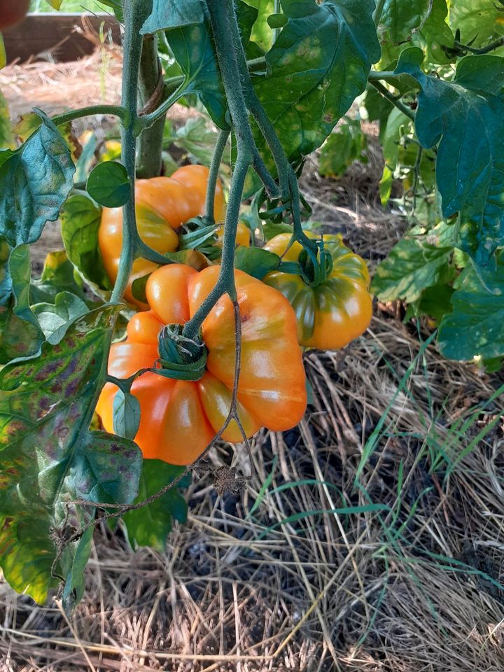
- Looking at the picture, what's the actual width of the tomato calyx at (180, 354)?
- ~1.1 in
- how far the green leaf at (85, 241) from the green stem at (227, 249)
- ~5.4 in
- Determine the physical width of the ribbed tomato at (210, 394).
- ~4.1 in
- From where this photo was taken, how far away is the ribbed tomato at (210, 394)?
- ~16.3 in
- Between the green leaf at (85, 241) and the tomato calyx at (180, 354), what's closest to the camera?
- The tomato calyx
